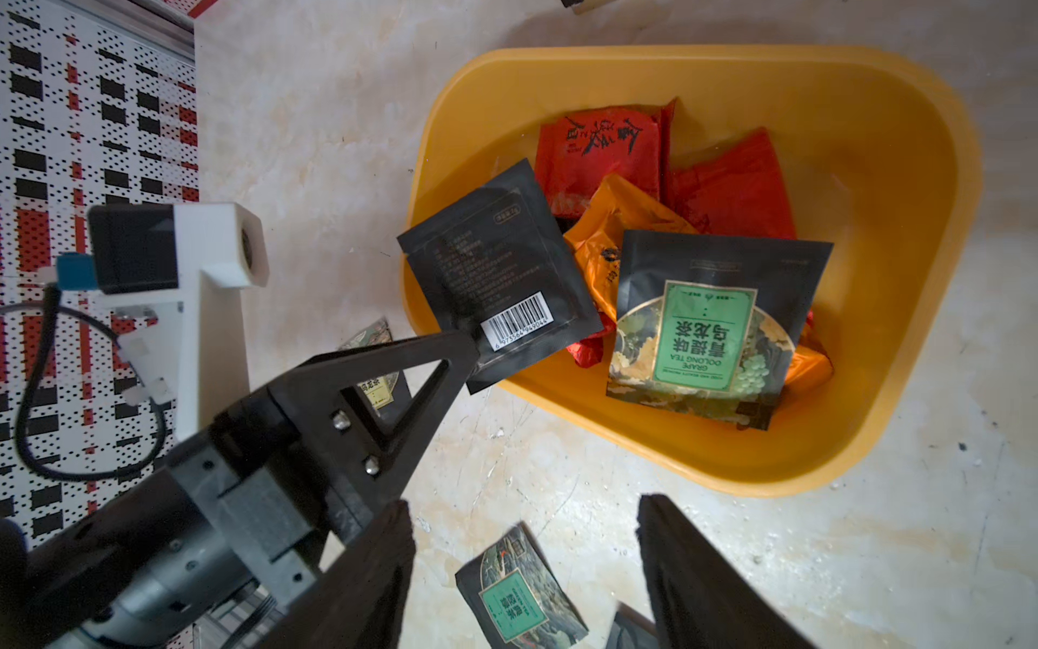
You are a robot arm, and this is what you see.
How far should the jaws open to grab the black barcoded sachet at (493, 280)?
8.0 cm.
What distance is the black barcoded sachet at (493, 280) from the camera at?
19.3 cm.
